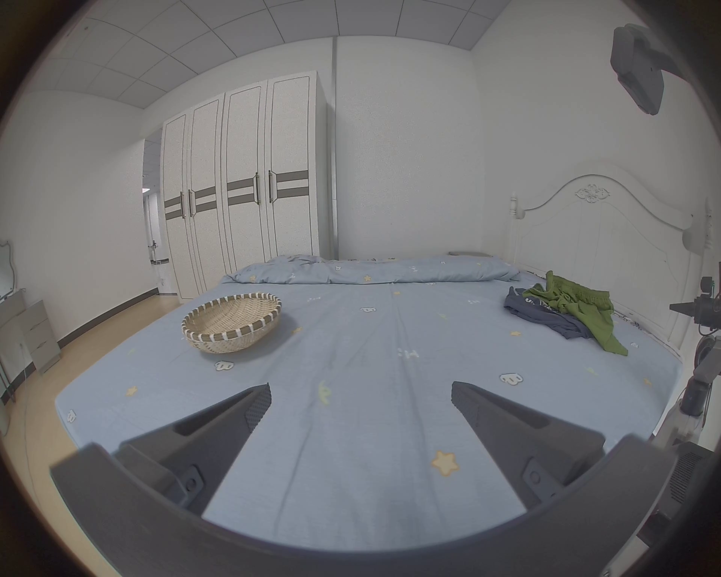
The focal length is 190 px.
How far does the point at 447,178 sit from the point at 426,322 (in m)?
1.774

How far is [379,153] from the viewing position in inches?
63.63

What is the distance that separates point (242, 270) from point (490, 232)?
7.039 ft

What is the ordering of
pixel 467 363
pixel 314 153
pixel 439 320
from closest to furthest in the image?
pixel 467 363
pixel 439 320
pixel 314 153

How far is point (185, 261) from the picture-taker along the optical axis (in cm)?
144.0

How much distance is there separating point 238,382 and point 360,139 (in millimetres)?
2046

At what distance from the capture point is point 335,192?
1741 mm

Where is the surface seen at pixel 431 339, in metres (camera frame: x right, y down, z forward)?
(0.177, 0.127, 0.462)

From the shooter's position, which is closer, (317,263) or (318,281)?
(318,281)

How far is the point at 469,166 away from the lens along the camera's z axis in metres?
1.616

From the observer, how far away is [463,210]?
1.777 m

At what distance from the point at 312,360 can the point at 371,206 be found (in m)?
1.701

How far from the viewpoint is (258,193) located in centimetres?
127.0

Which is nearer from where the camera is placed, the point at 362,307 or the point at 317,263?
the point at 362,307

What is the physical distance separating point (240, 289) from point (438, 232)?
180.1 centimetres

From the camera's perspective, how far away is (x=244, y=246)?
4.603 feet

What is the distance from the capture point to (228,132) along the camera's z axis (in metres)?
1.087

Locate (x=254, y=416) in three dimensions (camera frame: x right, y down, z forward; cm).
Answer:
(-5.1, 6.1, 7.6)

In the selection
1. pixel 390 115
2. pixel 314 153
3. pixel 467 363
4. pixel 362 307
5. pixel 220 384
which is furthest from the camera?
pixel 390 115

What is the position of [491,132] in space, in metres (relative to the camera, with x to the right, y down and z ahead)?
(1.276, -1.524, 1.343)

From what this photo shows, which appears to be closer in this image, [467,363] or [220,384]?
[220,384]

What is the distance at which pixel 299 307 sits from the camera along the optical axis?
653 millimetres

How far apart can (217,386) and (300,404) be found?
0.573 feet
